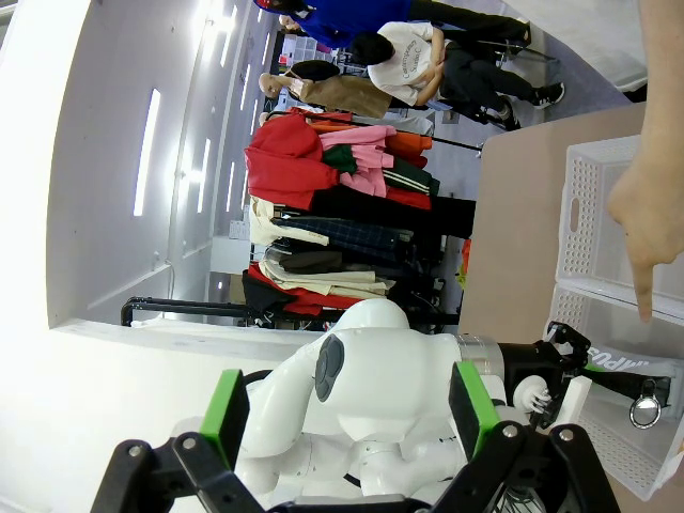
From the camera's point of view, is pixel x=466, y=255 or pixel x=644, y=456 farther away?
pixel x=466, y=255
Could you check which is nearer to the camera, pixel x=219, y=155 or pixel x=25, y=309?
pixel x=25, y=309
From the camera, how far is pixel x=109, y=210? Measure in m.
2.31
